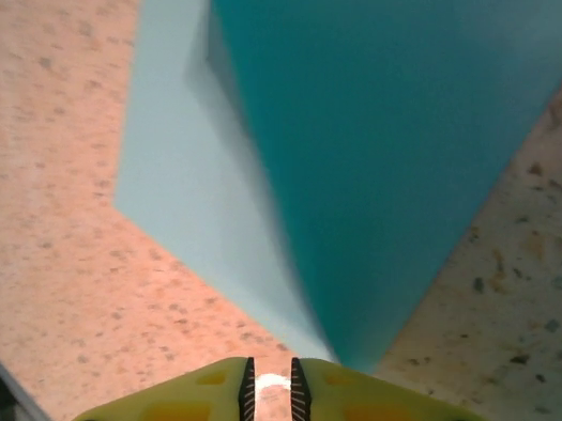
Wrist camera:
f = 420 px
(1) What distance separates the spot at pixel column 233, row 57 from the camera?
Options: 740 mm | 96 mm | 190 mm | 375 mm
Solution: 96 mm
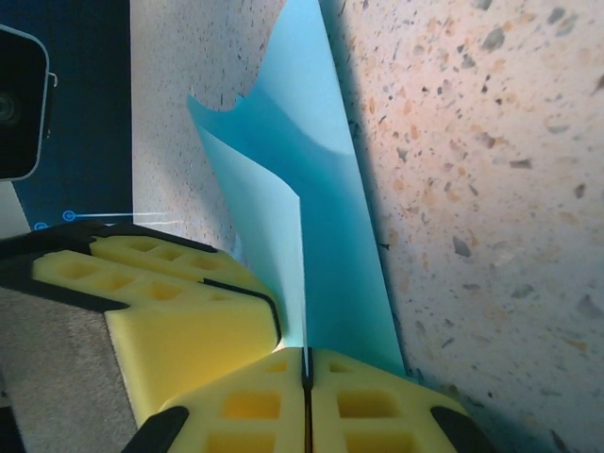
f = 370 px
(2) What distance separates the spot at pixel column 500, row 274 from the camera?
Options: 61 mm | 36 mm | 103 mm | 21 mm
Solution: 61 mm
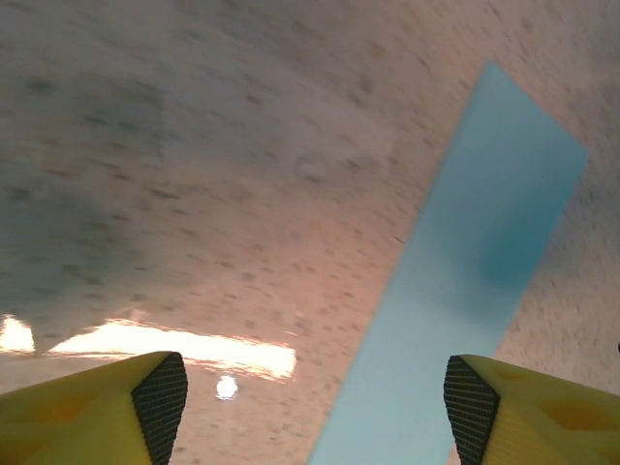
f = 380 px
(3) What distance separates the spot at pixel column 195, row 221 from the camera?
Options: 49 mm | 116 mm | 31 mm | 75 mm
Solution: 116 mm
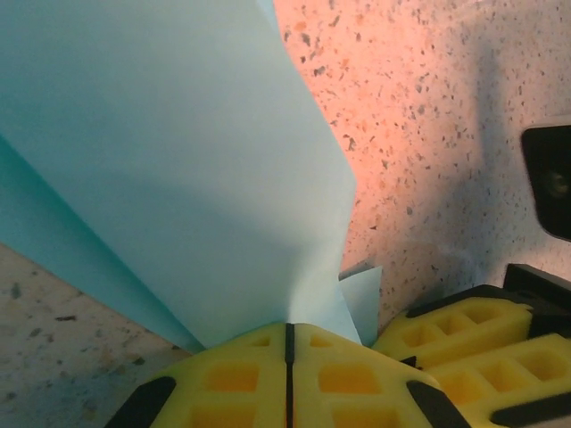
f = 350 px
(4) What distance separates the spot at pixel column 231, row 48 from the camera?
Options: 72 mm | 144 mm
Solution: 72 mm
